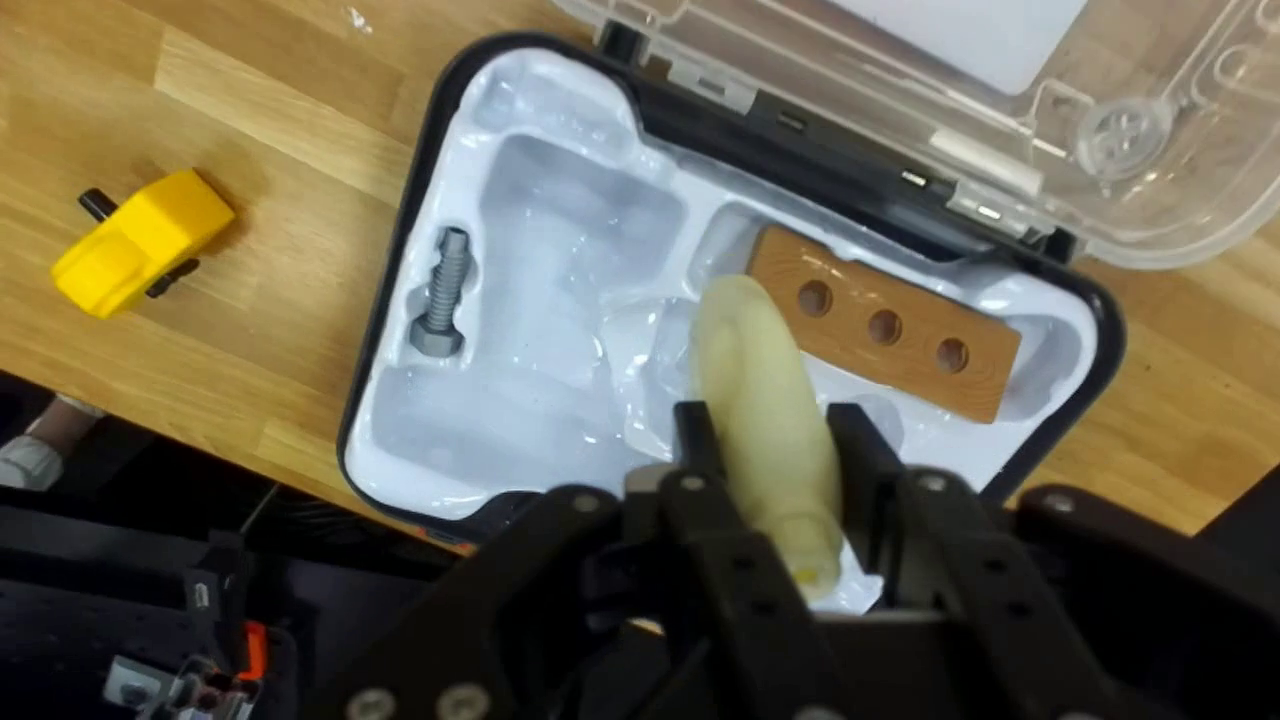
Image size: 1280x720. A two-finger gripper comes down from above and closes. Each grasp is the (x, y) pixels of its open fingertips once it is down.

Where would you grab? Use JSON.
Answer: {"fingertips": [[110, 189], [215, 289]]}

